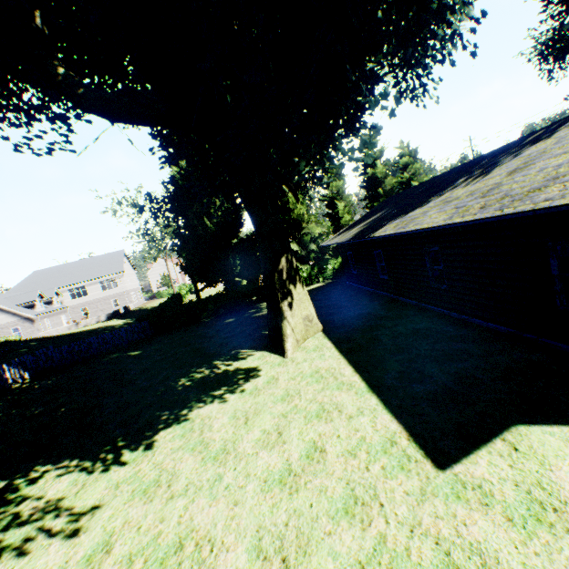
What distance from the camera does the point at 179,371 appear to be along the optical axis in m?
13.4

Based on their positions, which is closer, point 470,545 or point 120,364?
point 470,545

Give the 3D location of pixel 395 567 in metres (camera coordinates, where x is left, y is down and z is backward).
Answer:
(-1.36, 3.46, -3.58)

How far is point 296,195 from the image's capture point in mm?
18775

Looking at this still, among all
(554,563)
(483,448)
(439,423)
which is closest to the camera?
(554,563)

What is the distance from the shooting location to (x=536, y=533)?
3.51 m

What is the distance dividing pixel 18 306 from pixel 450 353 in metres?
54.0

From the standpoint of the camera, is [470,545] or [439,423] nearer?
[470,545]

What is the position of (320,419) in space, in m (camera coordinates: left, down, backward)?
(-0.85, 3.20, -6.90)

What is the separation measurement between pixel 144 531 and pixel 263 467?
225 centimetres

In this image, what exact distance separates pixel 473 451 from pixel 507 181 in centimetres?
671

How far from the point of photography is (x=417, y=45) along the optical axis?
280 inches

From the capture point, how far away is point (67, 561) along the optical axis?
4.99 meters

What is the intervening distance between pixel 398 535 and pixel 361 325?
29.8ft

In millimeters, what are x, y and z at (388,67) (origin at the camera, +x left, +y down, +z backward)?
(-4872, -10082, -13503)

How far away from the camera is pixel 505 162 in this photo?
9575mm

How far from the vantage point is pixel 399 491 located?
454 cm

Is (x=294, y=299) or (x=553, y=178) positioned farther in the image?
(x=294, y=299)

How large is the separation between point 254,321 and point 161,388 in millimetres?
8369

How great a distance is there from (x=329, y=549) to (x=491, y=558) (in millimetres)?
1933

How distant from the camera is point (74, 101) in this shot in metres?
10.1

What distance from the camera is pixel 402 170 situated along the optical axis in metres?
32.9

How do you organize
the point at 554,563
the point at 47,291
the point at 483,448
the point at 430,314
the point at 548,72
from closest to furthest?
1. the point at 554,563
2. the point at 483,448
3. the point at 430,314
4. the point at 548,72
5. the point at 47,291
